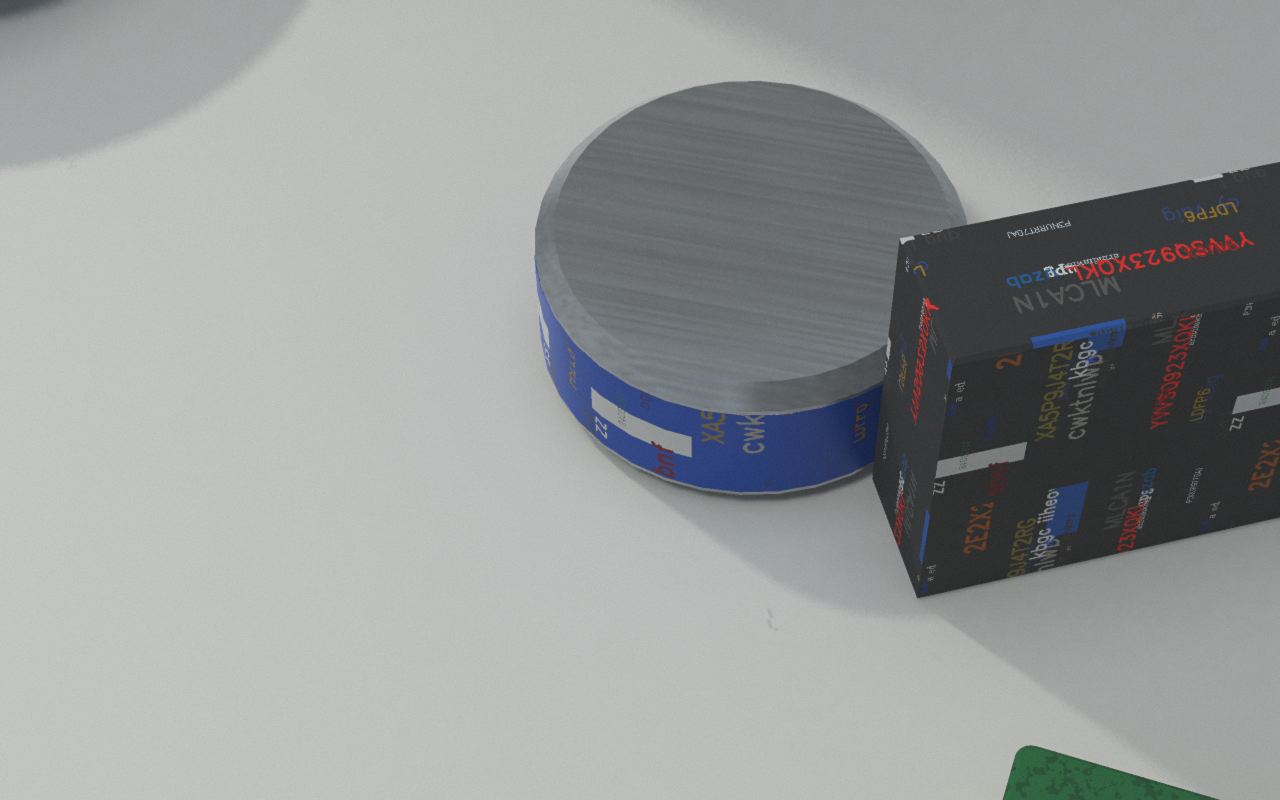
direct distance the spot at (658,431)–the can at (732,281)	3.2 centimeters.
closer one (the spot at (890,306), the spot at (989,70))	The spot at (890,306).
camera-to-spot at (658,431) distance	44.8 centimeters.
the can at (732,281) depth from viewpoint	44.9 centimeters.
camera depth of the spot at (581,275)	45.1 centimeters.
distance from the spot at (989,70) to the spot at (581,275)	13.0 centimeters.
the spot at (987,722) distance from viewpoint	43.2 centimeters.
